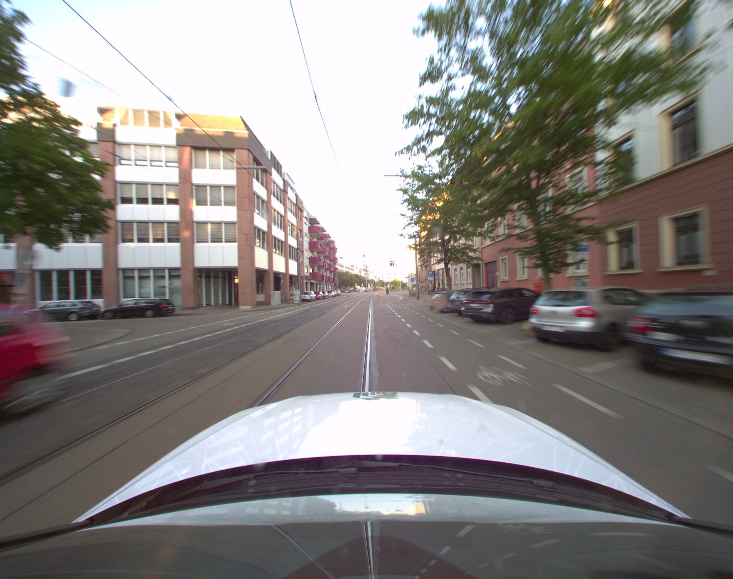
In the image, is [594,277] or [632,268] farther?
[594,277]

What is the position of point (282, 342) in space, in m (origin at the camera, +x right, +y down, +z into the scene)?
(-2.64, 1.60, 8.08)

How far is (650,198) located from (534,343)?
827cm

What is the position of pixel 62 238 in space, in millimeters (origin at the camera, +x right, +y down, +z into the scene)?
(-16132, -2549, 14312)

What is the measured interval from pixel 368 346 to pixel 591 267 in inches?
490

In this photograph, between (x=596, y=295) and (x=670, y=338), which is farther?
(x=596, y=295)

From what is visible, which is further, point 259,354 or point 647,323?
point 259,354

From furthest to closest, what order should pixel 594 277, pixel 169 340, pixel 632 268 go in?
pixel 594 277
pixel 632 268
pixel 169 340

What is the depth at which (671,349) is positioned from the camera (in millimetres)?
4133

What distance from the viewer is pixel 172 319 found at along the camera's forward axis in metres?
18.0

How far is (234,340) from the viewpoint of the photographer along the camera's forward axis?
879 cm

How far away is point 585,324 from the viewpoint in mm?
6157

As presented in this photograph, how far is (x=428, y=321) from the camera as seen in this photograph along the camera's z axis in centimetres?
1281

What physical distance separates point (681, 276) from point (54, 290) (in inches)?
1667

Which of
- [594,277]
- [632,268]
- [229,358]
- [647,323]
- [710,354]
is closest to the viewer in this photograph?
[710,354]

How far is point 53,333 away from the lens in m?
4.01

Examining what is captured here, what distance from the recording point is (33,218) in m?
12.7

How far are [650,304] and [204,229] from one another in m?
28.9

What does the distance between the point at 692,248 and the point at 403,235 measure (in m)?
13.2

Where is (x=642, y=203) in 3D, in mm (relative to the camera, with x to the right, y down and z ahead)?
(10412, -3209, 10553)

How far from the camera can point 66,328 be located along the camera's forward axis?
424cm

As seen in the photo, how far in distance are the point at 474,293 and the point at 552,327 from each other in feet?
18.0

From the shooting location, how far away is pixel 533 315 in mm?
7355
